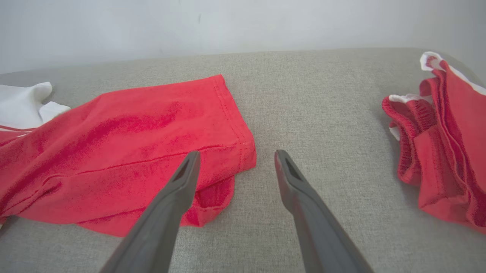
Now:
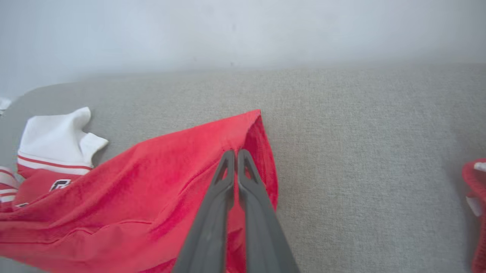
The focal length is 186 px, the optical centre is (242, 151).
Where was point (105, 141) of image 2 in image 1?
[67, 107]
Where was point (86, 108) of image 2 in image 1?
[48, 83]
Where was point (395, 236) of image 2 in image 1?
[336, 159]
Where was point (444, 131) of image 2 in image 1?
[370, 86]
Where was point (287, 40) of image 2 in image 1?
[247, 34]
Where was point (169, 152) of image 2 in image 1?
[135, 103]
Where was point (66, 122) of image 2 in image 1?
[25, 92]
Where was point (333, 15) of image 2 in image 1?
[284, 13]
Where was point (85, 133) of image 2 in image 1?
[45, 103]
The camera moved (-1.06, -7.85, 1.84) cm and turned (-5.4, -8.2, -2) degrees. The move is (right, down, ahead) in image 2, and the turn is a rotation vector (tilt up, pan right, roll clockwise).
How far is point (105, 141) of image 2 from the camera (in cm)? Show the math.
In image 1: (67, 107)
Lens distortion: too large to triangulate
Depth by eye ~ 25.8 cm
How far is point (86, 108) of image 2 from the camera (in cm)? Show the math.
In image 1: (48, 83)
Lens distortion: too large to triangulate
Depth by eye ~ 30.2 cm
